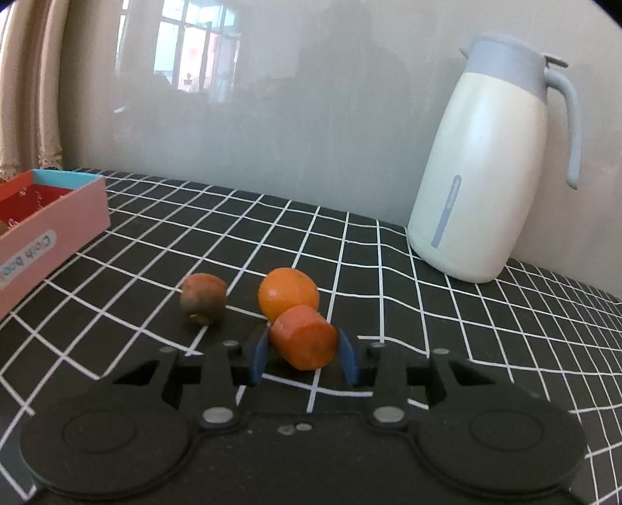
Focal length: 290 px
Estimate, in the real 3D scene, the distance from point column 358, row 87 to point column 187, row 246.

27.1 cm

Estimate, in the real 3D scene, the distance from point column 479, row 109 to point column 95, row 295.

35.6 cm

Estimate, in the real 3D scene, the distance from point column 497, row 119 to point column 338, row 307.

21.8 cm

